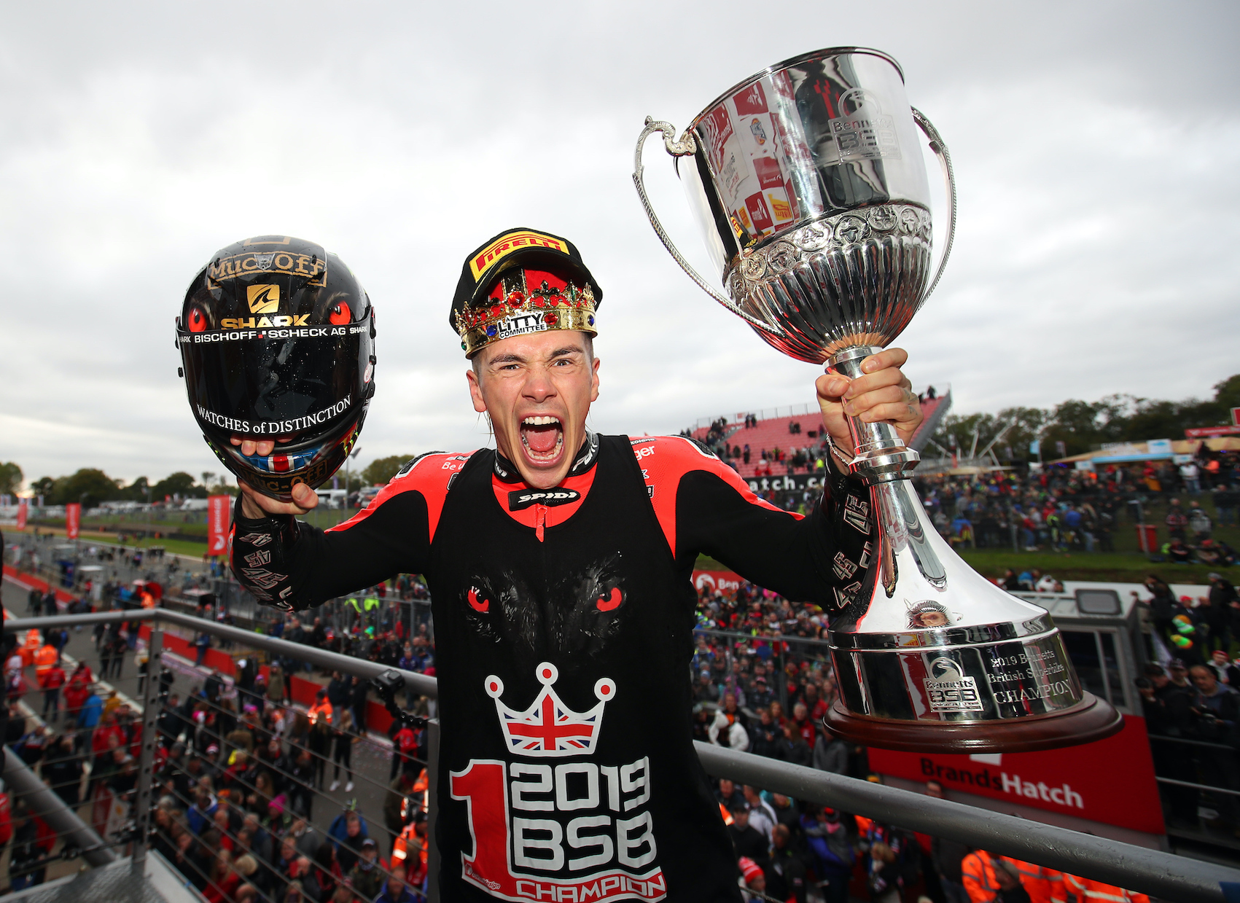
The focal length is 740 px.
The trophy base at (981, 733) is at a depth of 69.9cm.
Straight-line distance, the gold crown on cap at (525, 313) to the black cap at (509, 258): 7.3cm.
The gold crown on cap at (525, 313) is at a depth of 98.8cm.
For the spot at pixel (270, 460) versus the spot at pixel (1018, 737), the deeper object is the spot at pixel (270, 460).
